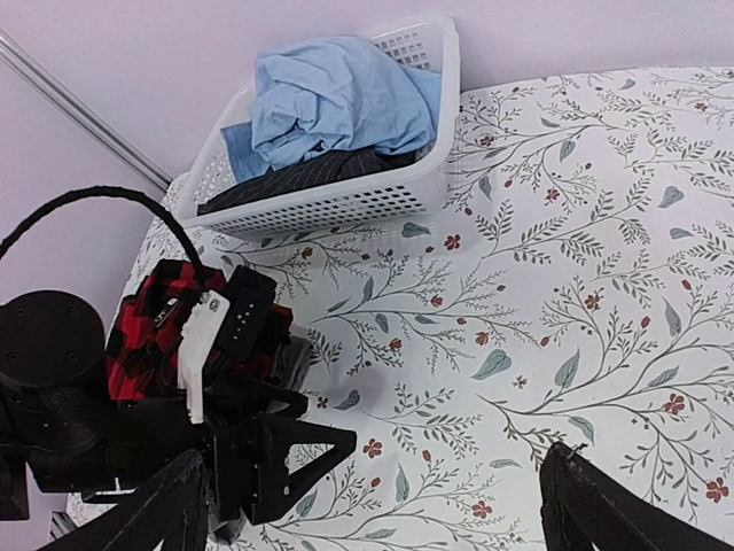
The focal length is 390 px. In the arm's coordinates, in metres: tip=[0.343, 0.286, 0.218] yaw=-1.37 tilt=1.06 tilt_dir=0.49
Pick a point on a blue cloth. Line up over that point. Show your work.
Blue cloth: pixel (333, 92)
Where the gripper would land: (499, 474)
Gap right in the image: about -0.086 m
Gap up in the image: about 0.360 m
Image right, in the arm's axes = (cos(yaw), sin(yaw)) = (cos(-1.37), sin(-1.37)) = (0.199, -0.980)
Image up, in the arm's axes = (-sin(yaw), cos(yaw)) = (0.980, 0.199)
Move = gap right * image right + gap up * image up = -0.086 * (0.199, -0.980) + 0.360 * (0.980, 0.199) = (0.336, 0.156) m
New position = tip + move = (0.343, 0.286) + (0.336, 0.156) = (0.679, 0.442) m
Distance to move = sqrt(0.336^2 + 0.156^2) = 0.370 m
Lined up before the move (within 0.02 m)? 0.370 >= 0.02, so no
